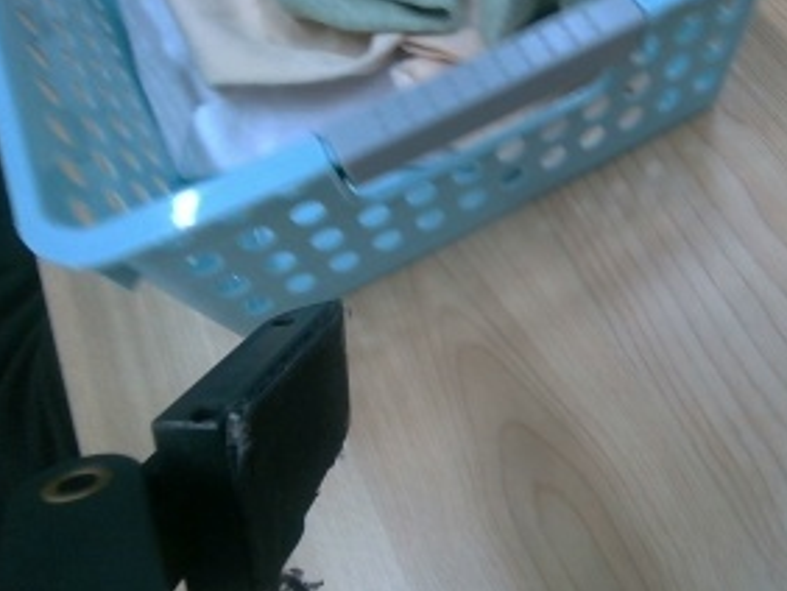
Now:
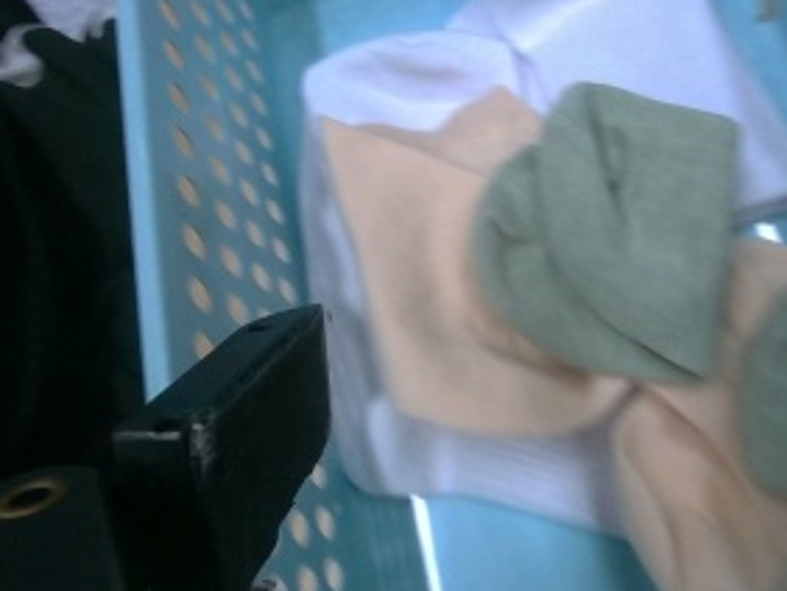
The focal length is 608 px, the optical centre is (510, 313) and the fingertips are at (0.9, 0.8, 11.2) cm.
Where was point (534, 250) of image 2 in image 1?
out of view
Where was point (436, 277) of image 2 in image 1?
[237, 2]
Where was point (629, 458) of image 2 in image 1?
[410, 76]
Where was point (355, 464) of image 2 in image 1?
[187, 161]
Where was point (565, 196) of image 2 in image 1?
out of view
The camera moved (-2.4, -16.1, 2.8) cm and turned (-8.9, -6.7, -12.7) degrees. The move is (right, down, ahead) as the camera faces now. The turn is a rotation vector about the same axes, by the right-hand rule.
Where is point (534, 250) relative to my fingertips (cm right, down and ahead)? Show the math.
In image 1: out of view, so can't triangulate
Estimated depth ≈ 18.3 cm
Right of the camera = (x − centre x) × depth ÷ focal length = (534 − 510) × 18.3 ÷ 608 = 0.7 cm
Down from the camera = (y − centre y) × depth ÷ focal length = (250 − 313) × 18.3 ÷ 608 = -1.9 cm
From the fingertips = (right, down, depth) − fingertips = (0.7, -1.9, 18.3) − (0.9, 0.8, 11.2) = (-0.2, -2.7, 7.1) cm
Between the fingers? no
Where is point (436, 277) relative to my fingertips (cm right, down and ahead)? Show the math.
In image 1: (237, 2)
Lens distortion: small
Corrected for the turn = (237, 2) rotated by (8.9, 6.7, 12.7) degrees = (384, -162)
Disparity in y = -162 − 277 = -439 px
Pixels from centre = -162 − 313 = -475 px
Depth = (focal length × move down − pixels from centre × move ahead) ÷ disparity = (608 × (-16.1) − (-475) × 2.8) ÷ (-439) = (-9788.8 − (-1330)) ÷ (-439) = -8458.8 ÷ (-439) = 19.3 cm
Right of the camera = (x − centre x) × depth ÷ focal length = (436 − 510) × 19.3 ÷ 608 = -2.3 cm
Down from the camera = (y − centre y) × depth ÷ focal length = (277 − 313) × 19.3 ÷ 608 = -1.1 cm
From the fingertips = (right, down, depth) − fingertips = (-2.3, -1.1, 19.3) − (0.9, 0.8, 11.2) = (-3.2, -1.9, 8.1) cm
Between the fingers? no
